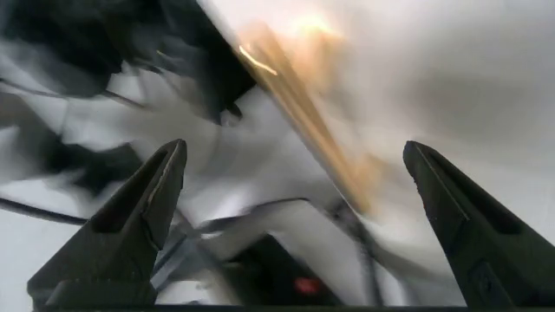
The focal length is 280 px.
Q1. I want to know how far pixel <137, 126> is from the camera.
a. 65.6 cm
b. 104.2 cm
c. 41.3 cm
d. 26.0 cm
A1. a

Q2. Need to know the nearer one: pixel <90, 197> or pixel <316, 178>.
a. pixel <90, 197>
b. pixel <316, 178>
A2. a

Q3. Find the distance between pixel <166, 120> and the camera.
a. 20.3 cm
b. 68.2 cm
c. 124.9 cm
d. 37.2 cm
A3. b

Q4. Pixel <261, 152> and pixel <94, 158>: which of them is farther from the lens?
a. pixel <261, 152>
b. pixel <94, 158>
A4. a

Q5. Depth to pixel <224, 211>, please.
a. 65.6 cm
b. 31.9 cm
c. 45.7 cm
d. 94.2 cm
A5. d

